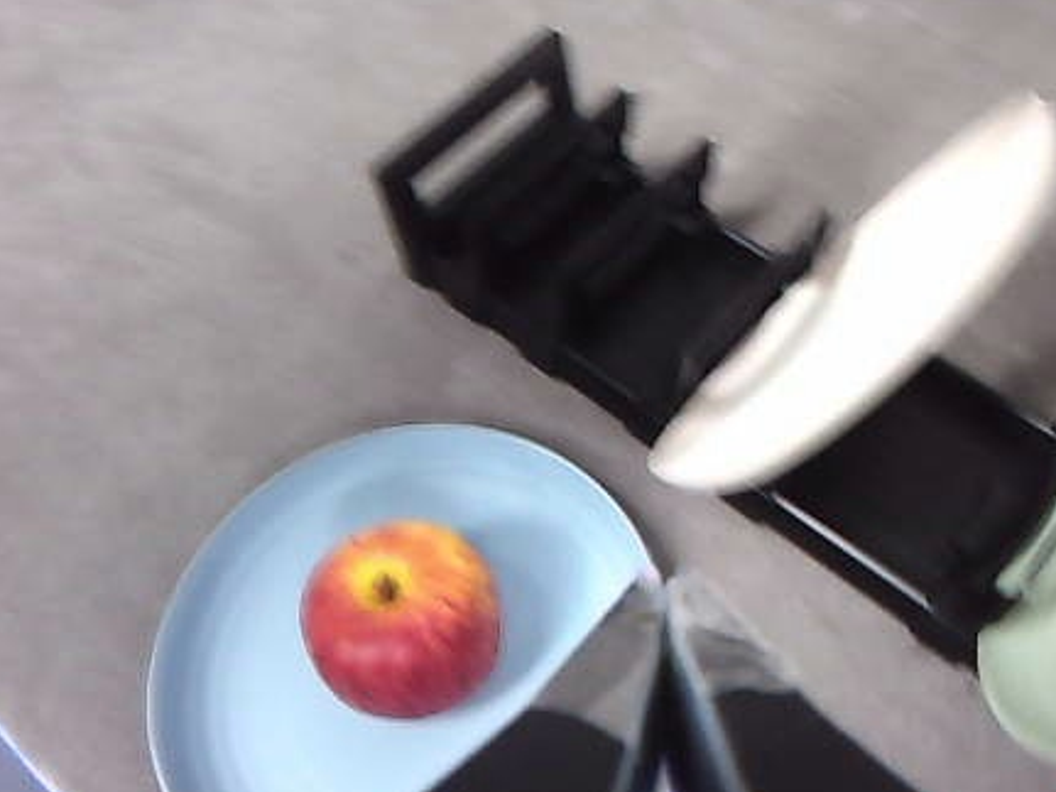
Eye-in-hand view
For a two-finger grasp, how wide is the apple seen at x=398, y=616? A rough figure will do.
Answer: ~3 in
